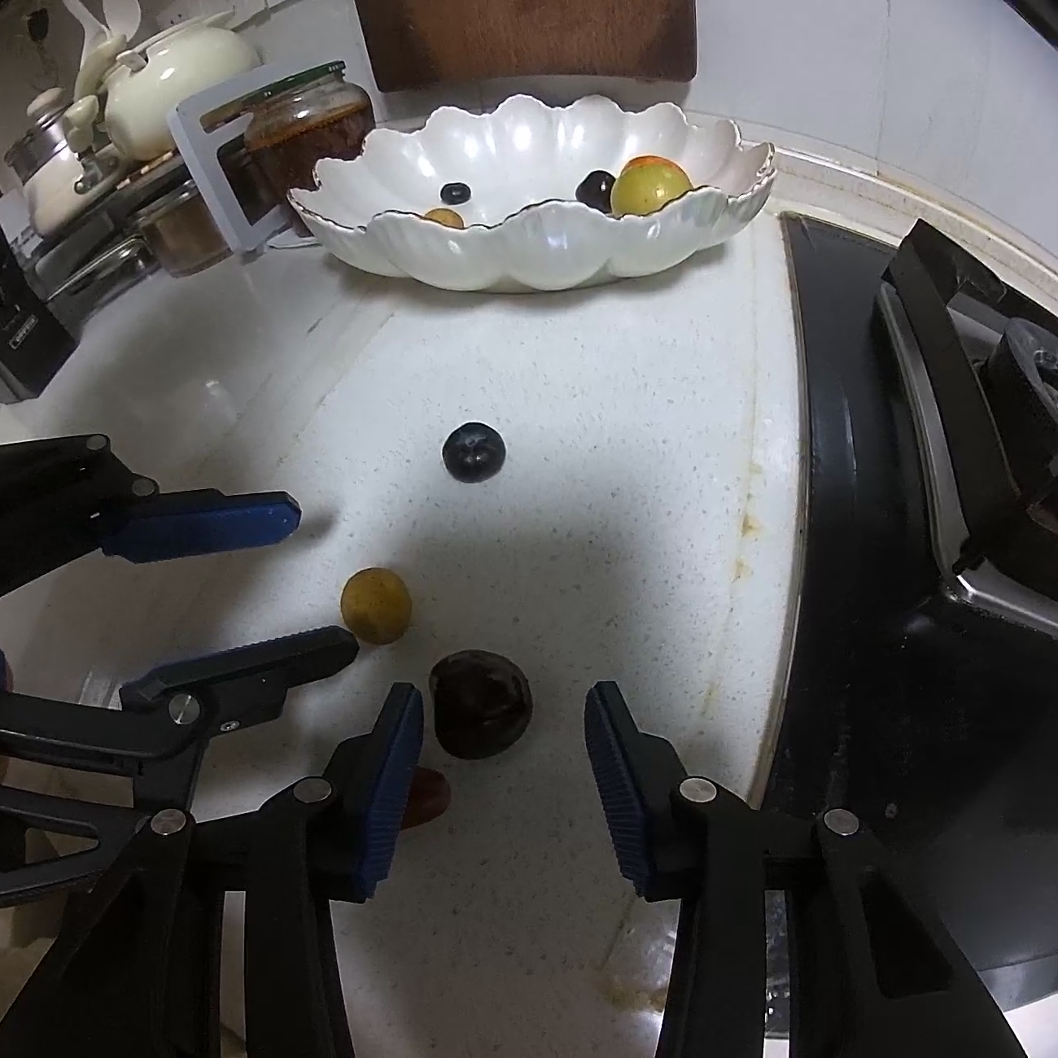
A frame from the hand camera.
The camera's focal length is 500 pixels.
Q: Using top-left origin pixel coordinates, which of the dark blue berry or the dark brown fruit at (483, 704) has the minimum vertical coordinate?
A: the dark blue berry
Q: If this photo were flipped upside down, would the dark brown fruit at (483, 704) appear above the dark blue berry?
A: yes
